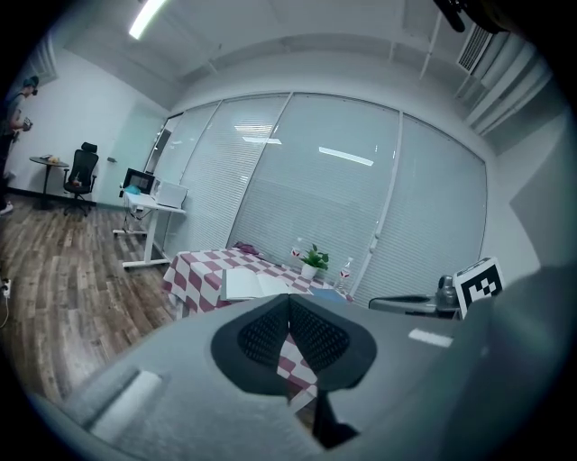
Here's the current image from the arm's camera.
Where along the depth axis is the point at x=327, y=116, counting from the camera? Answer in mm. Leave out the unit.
1000
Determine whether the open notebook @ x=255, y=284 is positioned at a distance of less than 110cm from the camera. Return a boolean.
true
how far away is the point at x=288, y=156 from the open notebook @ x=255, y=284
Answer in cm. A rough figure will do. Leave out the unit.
102
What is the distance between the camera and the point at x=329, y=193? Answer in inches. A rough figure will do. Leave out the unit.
38
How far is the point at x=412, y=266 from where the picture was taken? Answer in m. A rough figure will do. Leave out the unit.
0.76
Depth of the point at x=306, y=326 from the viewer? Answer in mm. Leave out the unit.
84
